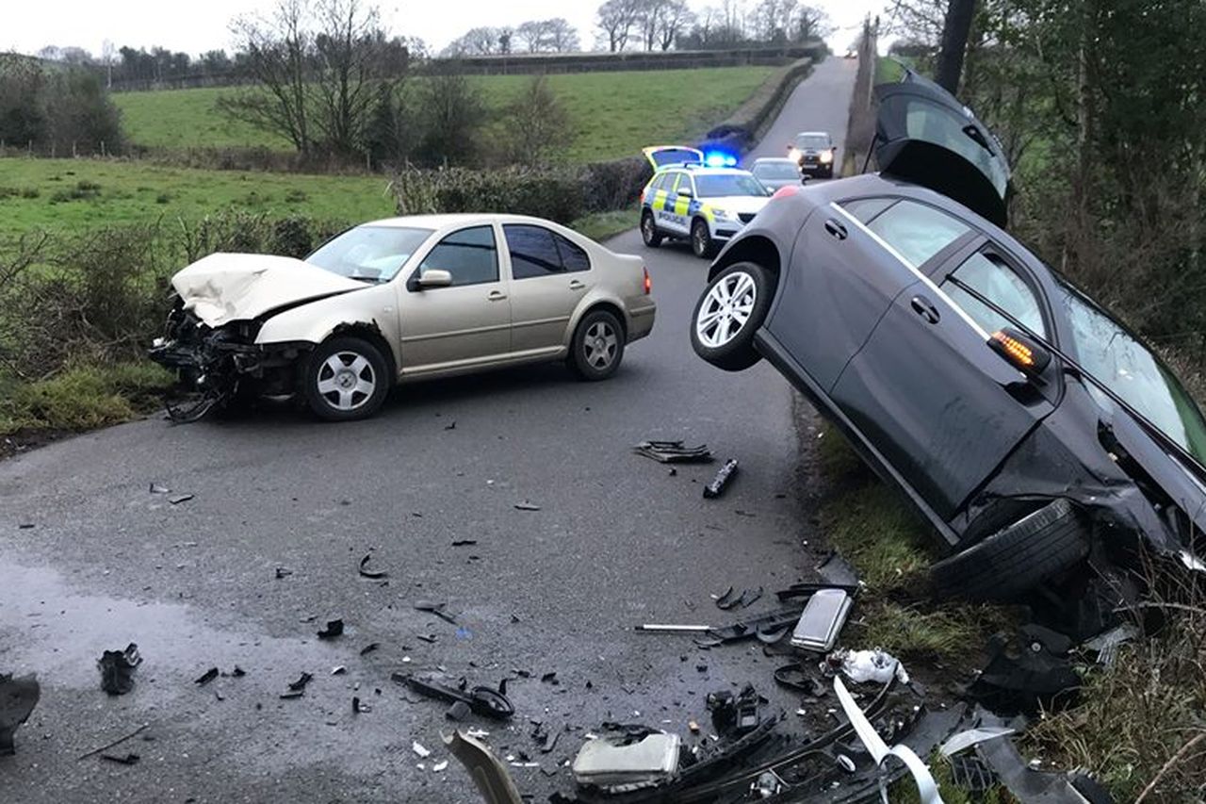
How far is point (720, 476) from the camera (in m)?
6.73
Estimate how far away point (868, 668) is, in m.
4.21
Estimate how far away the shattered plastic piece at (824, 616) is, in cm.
456.2
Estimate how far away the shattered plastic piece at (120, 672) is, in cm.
397.7
